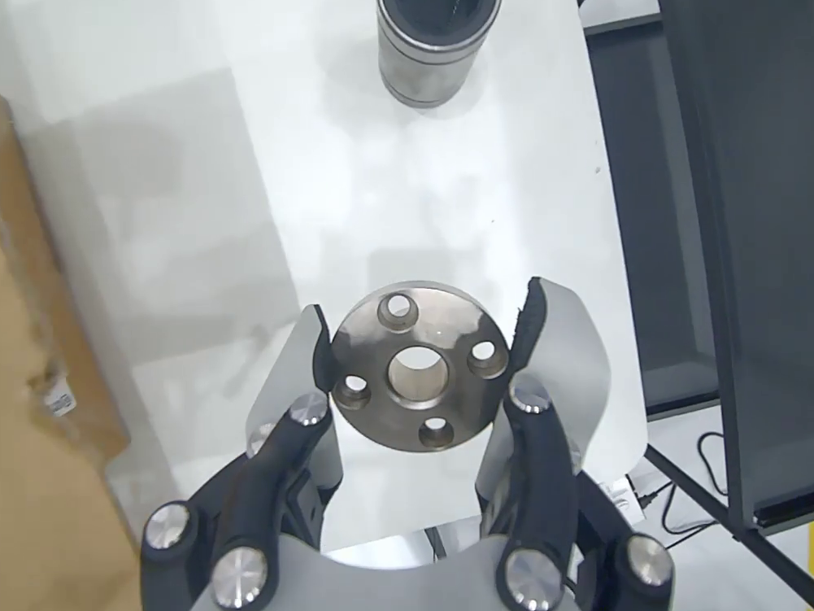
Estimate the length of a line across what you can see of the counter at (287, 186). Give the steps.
Actual size ≈ 34.6 cm
Edges: (45, 212), (605, 153)
Size in the image = sqrt((605 - 45)^2 + (212 - 153)^2) = 563 px
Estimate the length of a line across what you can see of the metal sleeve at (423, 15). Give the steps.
Actual size ≈ 5.0 cm
Edges: (376, 15), (497, 15)
Size in the image = 497 - 376 = 121 px
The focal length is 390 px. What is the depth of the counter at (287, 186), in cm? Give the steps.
Depth = focal length * actual size / size in the image = 390 * 34.6 / 563 = 24.0 cm
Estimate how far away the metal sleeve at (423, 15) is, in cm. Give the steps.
Depth = focal length * actual size / size in the image = 390 * 5.0 / 121 = 16.1 cm
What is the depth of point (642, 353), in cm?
76.9
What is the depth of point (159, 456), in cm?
25.9
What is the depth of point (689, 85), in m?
0.41
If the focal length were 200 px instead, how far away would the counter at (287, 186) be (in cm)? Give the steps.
Depth = focal length * actual size / size in the image = 200 * 34.6 / 563 = 12.3 cm
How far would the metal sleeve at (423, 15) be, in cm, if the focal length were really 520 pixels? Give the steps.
Depth = focal length * actual size / size in the image = 520 * 5.0 / 121 = 21.5 cm
